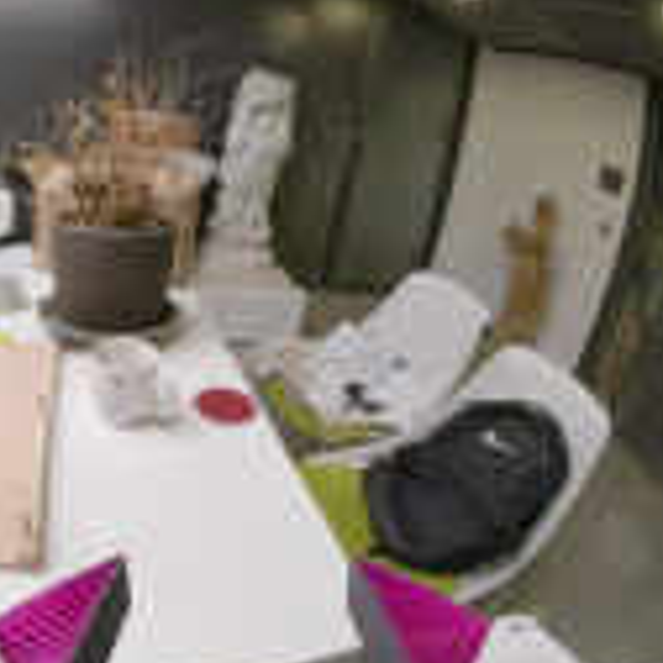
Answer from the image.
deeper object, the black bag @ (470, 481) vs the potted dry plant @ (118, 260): The black bag
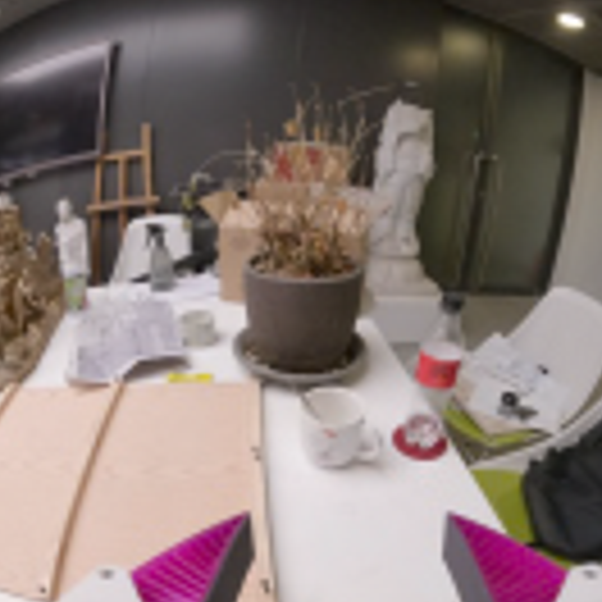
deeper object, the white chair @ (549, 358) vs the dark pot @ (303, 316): The white chair
